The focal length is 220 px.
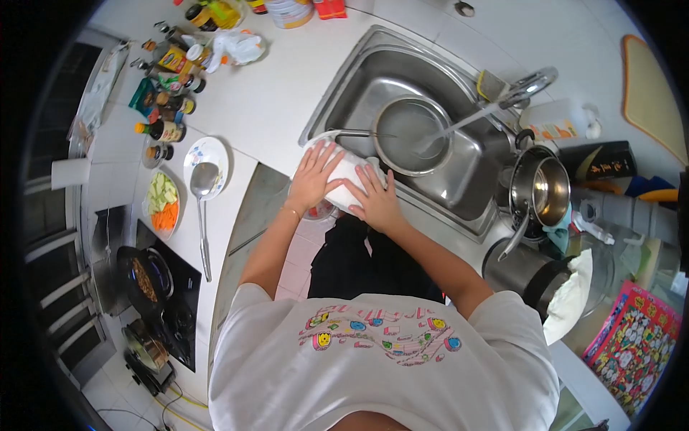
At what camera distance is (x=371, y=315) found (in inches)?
11.29

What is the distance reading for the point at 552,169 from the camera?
47.1 cm

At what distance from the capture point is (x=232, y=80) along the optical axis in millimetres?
493

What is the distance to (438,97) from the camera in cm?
60.9

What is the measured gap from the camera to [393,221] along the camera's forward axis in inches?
18.76

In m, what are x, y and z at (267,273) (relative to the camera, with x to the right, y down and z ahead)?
(-0.157, 0.090, 0.353)

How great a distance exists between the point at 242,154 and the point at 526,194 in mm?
786

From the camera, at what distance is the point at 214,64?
13.04 inches

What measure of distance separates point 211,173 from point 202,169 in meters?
0.035

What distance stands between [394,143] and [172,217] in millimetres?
748

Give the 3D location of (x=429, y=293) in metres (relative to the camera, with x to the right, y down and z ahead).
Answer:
(0.165, 0.166, 0.470)

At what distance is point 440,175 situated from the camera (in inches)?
32.76

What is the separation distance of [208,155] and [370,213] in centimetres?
48.1

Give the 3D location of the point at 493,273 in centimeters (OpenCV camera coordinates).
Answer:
(38.1, 14.5, 52.0)

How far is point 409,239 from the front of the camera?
17.16 inches

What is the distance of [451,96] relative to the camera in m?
0.585

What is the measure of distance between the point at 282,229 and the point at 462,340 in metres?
0.354

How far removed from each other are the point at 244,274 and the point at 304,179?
10.01 inches
